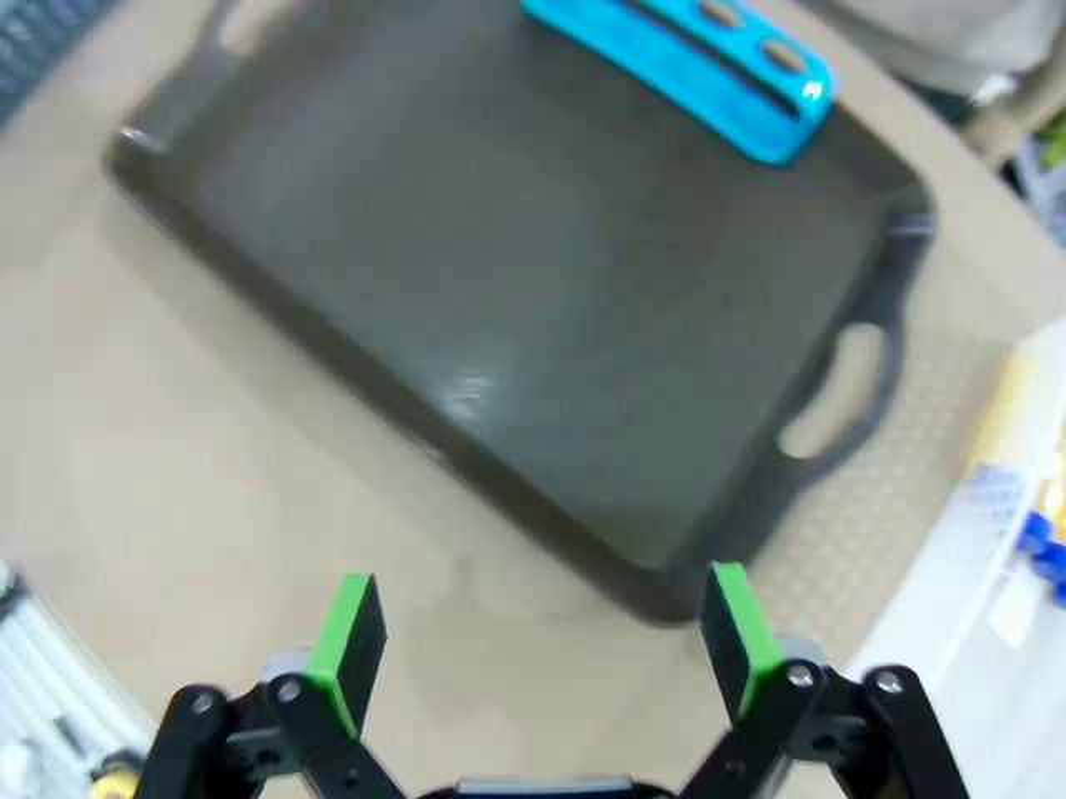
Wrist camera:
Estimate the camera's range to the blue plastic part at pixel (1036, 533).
24.8 cm
